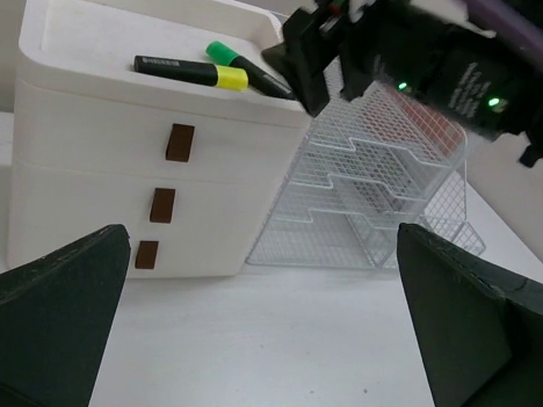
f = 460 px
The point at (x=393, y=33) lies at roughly 28.4 centimeters from the camera.
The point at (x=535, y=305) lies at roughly 7.8 centimeters from the camera.
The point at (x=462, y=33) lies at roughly 26.8 centimeters from the camera.
